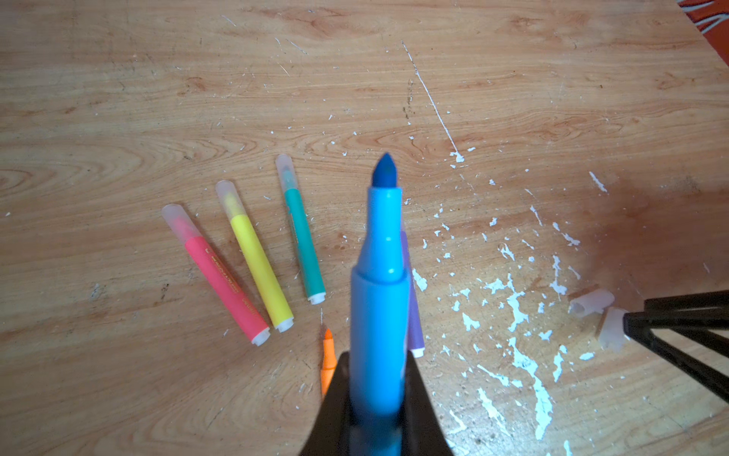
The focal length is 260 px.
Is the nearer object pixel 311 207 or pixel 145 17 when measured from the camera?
pixel 311 207

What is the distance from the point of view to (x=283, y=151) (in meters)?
0.264

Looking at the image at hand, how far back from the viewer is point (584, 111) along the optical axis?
1.133 ft

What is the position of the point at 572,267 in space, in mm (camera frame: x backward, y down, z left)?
(-264, 47, -208)

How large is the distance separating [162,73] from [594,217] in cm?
49.9

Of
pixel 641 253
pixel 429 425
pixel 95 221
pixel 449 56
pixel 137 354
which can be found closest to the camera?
pixel 429 425

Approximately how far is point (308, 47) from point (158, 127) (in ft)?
0.613

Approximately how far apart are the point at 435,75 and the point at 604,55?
0.293 meters

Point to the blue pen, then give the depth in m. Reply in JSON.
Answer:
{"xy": [380, 253], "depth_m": 0.058}

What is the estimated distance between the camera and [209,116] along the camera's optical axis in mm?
266

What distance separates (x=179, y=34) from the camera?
0.975 ft

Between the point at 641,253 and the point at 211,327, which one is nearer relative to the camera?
the point at 211,327

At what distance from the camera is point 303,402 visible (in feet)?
0.637

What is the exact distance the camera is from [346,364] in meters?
0.076

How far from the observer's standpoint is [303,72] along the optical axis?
0.304 meters

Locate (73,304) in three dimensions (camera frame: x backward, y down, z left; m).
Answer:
(-0.195, 0.061, 0.227)

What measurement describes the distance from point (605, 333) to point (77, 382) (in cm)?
43.3

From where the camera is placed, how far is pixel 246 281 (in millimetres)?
217
